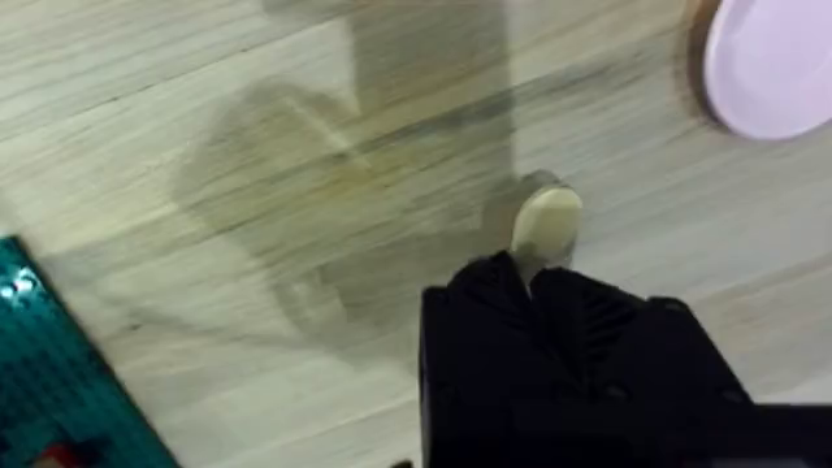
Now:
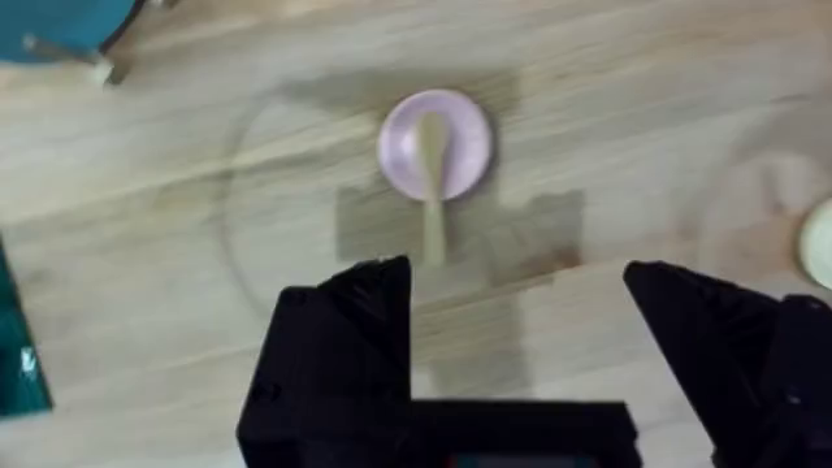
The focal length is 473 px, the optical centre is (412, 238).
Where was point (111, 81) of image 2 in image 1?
out of view
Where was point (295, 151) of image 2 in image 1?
[569, 66]
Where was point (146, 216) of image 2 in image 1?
[305, 210]
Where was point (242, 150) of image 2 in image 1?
[475, 72]
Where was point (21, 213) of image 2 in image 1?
[76, 232]
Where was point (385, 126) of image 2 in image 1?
[747, 4]
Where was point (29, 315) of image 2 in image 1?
[128, 385]
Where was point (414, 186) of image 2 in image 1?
[766, 111]
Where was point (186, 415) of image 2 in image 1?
out of view
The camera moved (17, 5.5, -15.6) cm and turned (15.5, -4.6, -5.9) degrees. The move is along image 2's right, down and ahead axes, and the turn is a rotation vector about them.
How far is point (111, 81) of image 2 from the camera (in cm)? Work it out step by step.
Same point in image 1: out of view, so can't triangulate
Depth by eye ≈ 32.9 cm
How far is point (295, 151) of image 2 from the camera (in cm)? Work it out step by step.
Same point in image 1: (569, 66)
Lens distortion: small
Corrected for the turn = (569, 66) rotated by (-15.5, 4.6, 5.9) degrees = (613, 216)
Parallax in x = 613 − 295 = 318 px
Pixels from centre = 613 − 412 = 201 px
Depth = (focal length × move right − pixels from centre × move ahead) ÷ parallax = (473 × 17 − 201 × (-15.6)) ÷ 318 = (8041 − (-3135.6)) ÷ 318 = 11176.6 ÷ 318 = 35.1 cm
